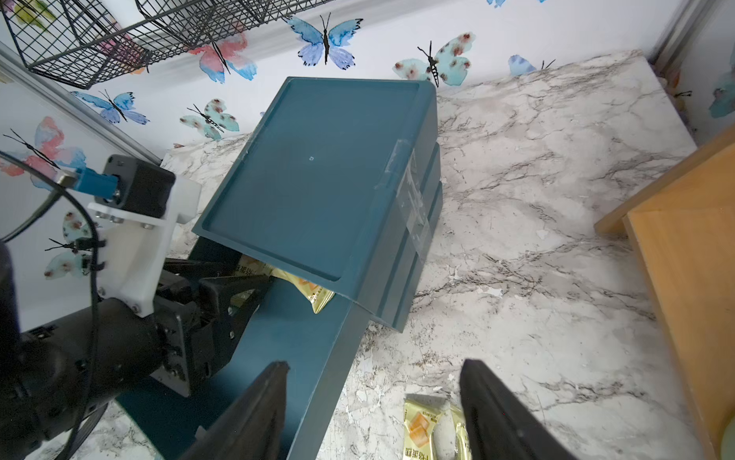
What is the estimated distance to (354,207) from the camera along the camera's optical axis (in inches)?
8.50

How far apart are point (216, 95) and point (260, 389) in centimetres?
68.8

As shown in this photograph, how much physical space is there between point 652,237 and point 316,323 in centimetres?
35.8

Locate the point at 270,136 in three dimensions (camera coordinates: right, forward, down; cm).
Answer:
(-10.5, 28.4, -9.4)

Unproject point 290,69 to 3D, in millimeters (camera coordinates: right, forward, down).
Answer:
(-158, 539, -307)

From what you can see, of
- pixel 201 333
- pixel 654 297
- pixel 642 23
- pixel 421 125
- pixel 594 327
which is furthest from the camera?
pixel 642 23

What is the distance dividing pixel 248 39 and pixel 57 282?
646mm

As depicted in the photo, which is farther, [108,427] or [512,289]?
[108,427]

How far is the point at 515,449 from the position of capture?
6.5cm

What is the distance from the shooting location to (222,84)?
1.885 ft

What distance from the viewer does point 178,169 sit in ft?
2.281

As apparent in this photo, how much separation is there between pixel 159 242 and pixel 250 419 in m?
0.149

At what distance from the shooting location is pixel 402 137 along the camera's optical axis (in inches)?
9.01

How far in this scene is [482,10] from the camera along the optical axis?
1.425 ft

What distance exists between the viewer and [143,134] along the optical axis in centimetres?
70.6

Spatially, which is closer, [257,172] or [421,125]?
[421,125]

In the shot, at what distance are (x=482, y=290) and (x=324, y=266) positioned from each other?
26.3cm

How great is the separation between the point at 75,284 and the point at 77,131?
1.103 feet

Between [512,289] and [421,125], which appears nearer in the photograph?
[421,125]

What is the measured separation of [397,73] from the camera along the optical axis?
53.3 centimetres

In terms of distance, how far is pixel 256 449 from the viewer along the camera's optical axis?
0.076 meters

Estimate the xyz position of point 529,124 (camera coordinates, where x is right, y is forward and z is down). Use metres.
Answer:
(0.281, 0.458, -0.171)

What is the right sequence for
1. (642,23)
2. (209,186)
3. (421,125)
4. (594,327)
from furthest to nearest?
(209,186) → (642,23) → (594,327) → (421,125)
